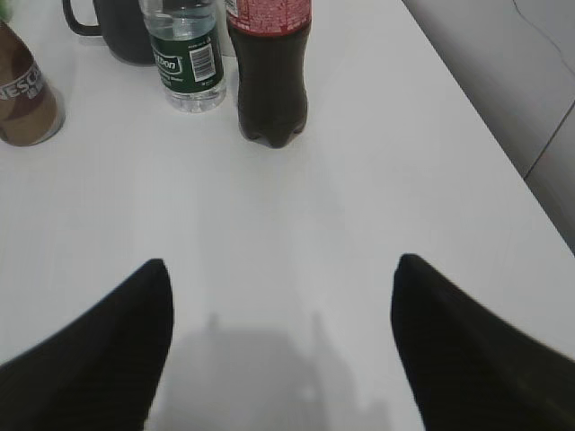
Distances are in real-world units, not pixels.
How far is point <325, 224> away from point <474, 145>?
=> 15.1 cm
How far does the camera sit from point <474, 145>?
=> 37.5 cm
Give the depth of point <380, 149> relative to the camera.
=> 37.3 cm
